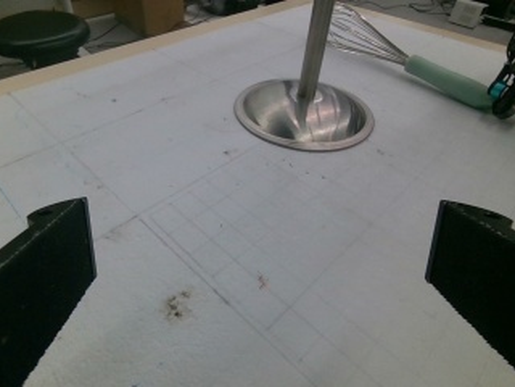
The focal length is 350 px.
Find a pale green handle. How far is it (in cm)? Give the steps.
Position in the image: (462, 89)
Endpoints: (405, 63), (491, 101)
Apparent size = sqrt((491 - 405)**2 + (101 - 63)**2) = 94 px
Real size ~ 10.3 cm
Depth = focal length * real size / apparent size = 350 * 10.3 / 94 = 38.4 cm
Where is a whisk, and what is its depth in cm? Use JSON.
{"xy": [356, 37], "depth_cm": 53.7}
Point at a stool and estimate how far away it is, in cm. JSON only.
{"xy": [39, 36], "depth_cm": 105.1}
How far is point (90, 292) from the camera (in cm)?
21.4
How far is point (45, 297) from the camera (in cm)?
7.1
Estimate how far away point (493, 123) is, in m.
0.378
